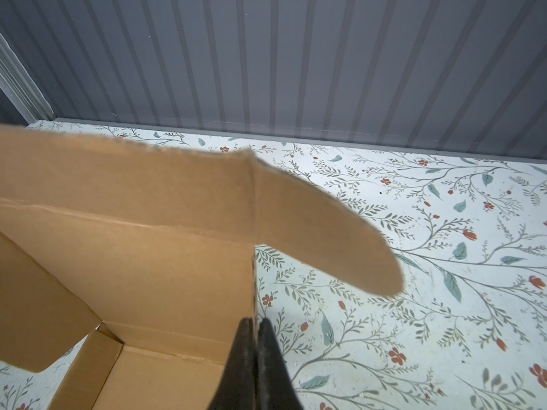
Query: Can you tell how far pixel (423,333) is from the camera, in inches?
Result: Looks like 10.2 in.
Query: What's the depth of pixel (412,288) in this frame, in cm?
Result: 29.1 cm or so.
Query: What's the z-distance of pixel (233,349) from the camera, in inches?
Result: About 2.9 in.
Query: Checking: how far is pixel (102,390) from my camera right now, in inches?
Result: Around 7.6 in.
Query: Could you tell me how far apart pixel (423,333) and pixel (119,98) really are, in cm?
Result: Looks like 66.7 cm.
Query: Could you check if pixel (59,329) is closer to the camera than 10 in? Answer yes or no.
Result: yes
